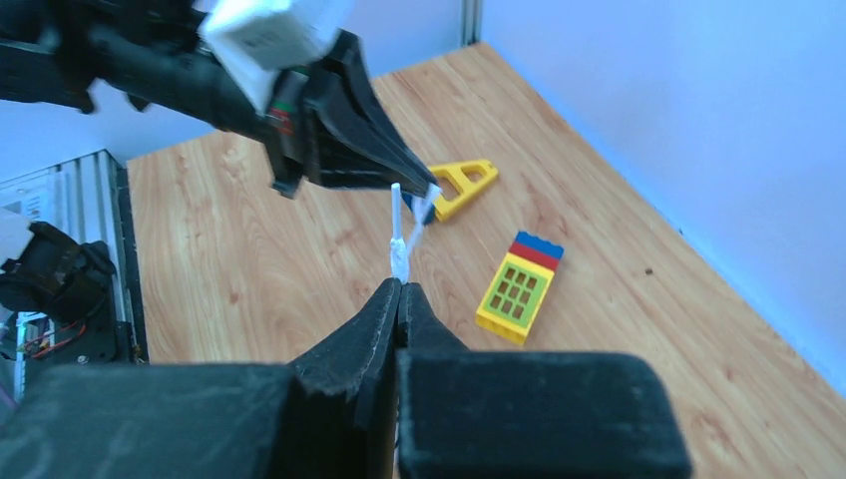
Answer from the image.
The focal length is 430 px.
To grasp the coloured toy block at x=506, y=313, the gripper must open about 64 millimeters.
